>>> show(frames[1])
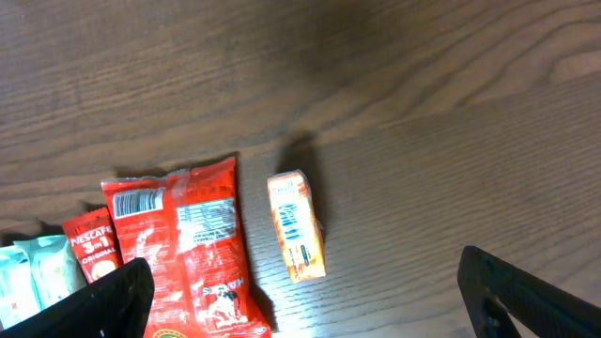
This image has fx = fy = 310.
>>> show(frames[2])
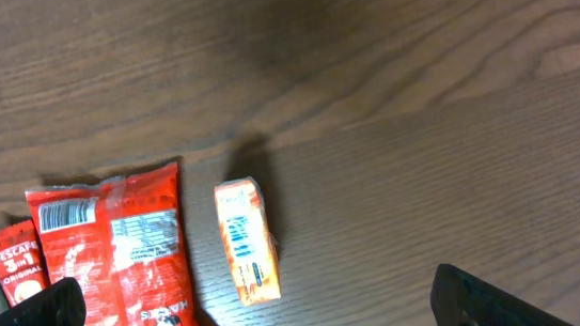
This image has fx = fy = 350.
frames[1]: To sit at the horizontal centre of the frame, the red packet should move right.
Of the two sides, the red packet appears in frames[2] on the left.
